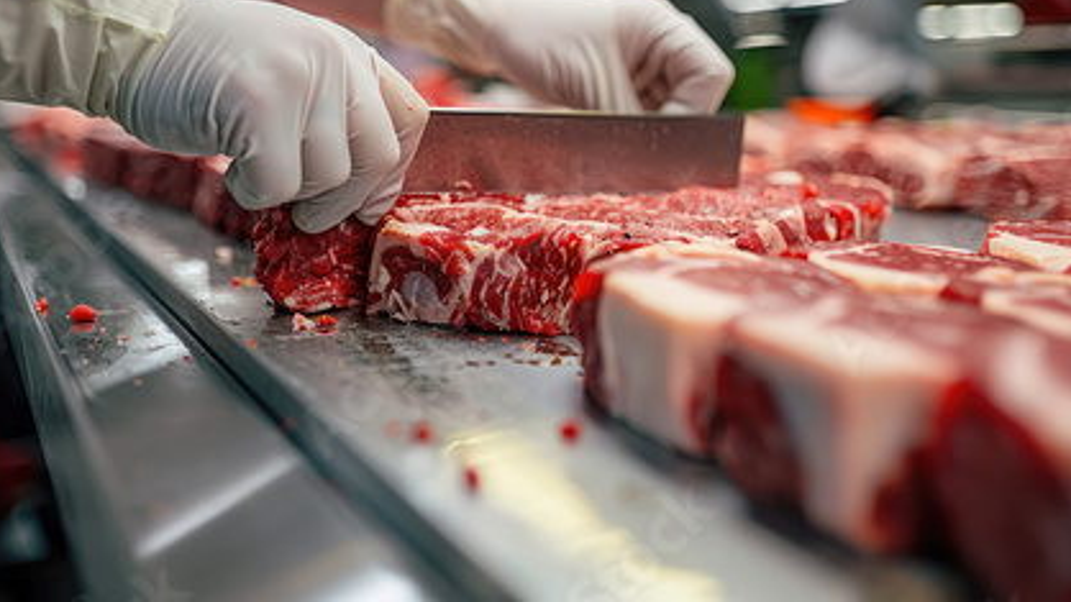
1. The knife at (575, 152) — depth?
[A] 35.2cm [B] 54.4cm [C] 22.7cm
[B]
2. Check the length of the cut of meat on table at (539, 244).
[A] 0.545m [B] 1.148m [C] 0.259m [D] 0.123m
[C]
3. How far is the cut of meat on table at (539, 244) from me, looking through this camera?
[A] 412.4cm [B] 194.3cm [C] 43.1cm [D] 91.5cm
[C]
